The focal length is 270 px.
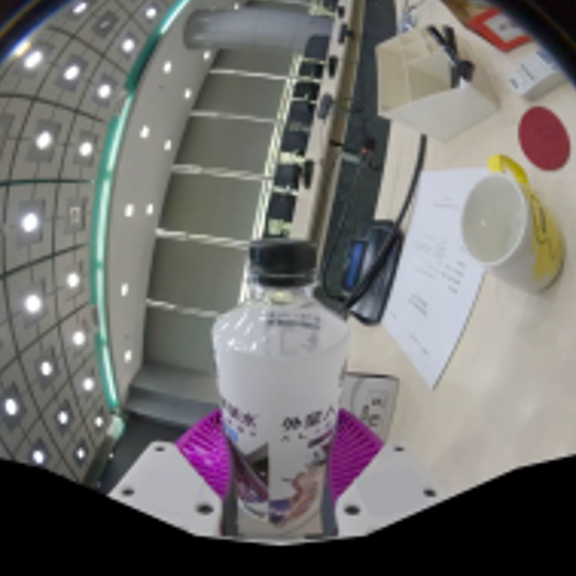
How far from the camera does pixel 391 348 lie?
0.436m

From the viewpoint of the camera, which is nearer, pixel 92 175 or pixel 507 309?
pixel 507 309

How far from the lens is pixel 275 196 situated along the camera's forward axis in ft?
15.333

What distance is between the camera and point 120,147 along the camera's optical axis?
2.520 meters

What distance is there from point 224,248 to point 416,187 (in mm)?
4825

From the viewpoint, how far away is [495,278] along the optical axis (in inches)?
9.02

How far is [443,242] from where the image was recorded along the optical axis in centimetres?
33.6

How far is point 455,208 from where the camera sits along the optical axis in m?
0.311

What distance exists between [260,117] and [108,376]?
5.683 metres

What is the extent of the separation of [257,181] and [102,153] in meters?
3.170

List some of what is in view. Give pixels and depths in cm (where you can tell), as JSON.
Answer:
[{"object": "light table", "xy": [504, 364], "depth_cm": 19.3}, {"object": "clear plastic water bottle", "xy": [278, 376]}, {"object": "yellow bowl-like cup", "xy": [501, 217], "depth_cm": 18.1}]

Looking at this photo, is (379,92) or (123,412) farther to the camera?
(123,412)

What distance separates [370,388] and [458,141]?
412 millimetres

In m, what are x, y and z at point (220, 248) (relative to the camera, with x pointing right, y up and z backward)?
(-1.281, 0.771, -4.975)

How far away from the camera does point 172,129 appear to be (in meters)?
3.973

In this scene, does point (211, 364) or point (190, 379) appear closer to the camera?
point (190, 379)

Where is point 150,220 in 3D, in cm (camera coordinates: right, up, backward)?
(-248.1, 125.5, -429.1)

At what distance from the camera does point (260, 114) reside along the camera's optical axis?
4767mm
